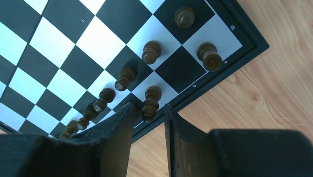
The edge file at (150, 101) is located 10 mm from the end effector's fingertips.
